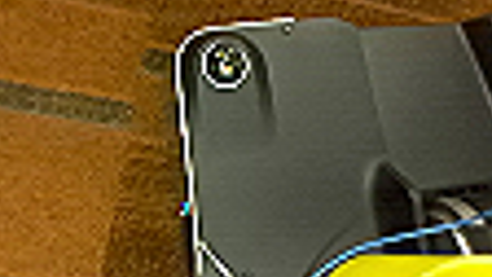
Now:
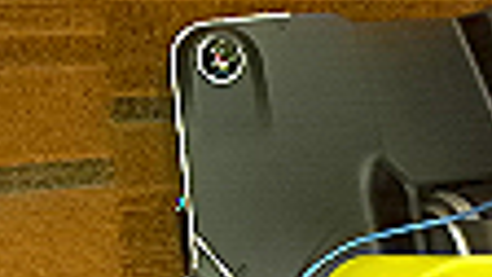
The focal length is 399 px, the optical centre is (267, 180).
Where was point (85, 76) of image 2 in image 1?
[128, 22]
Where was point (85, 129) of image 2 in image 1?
[115, 70]
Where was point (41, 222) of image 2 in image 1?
[51, 147]
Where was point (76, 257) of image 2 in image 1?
[77, 189]
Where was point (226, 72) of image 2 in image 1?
moved
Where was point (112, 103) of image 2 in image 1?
[146, 52]
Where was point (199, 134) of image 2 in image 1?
moved
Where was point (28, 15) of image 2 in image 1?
out of view
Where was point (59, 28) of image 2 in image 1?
out of view
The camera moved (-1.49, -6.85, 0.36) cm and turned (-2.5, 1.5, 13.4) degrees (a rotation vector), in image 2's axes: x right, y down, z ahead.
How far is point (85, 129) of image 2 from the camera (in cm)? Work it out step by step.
Same point in image 1: (115, 70)
Lens distortion: small
Without the rotation = (115, 70) rotated by (2.5, -1.5, -13.4) degrees = (77, 90)
Disparity in y = 90 − 129 = -39 px
Pixels from centre = 90 − 180 = -90 px
Depth = (focal length × move down − pixels from centre × move ahead) / disparity = (399 × (-6.85) − (-90) × 0.36) / (-39) = (-2733.15 − (-32.4)) / (-39) = -2700.75 / (-39) = 69.2 cm
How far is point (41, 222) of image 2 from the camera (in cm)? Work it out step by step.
Same point in image 1: (51, 147)
Lens distortion: small
Without the rotation = (51, 147) rotated by (2.5, -1.5, -13.4) degrees = (33, 182)
Disparity in y = 182 − 222 = -40 px
Pixels from centre = 182 − 180 = 2 px
Depth = (focal length × move down − pixels from centre × move ahead) / disparity = (399 × (-6.85) − 2 × 0.36) / (-40) = (-2733.15 − 0.72) / (-40) = -2733.87 / (-40) = 68.3 cm
